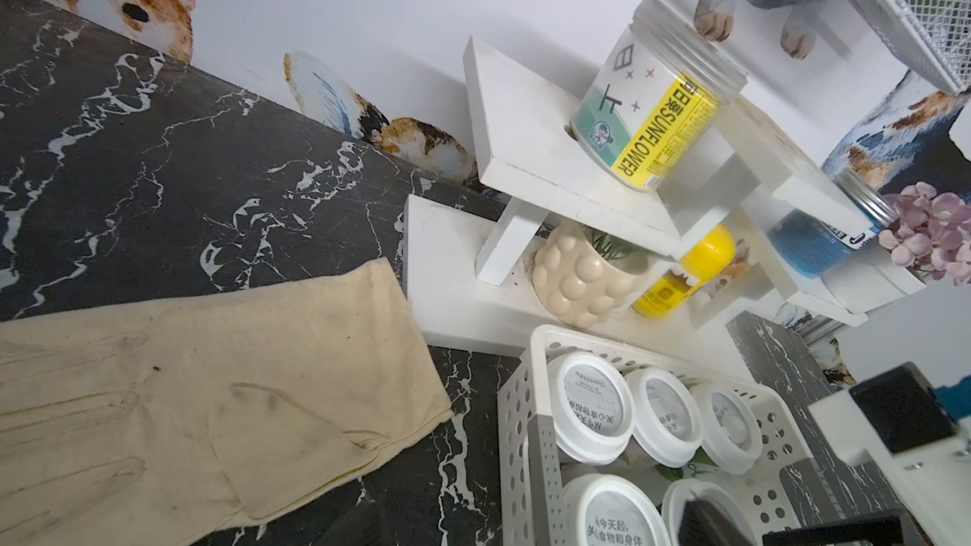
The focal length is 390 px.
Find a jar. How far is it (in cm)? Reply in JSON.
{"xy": [667, 80], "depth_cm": 23.3}
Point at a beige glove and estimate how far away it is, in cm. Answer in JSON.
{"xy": [177, 416], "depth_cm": 19.2}
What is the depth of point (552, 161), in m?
0.236
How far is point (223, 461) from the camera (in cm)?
19.2
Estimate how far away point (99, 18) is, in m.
0.331
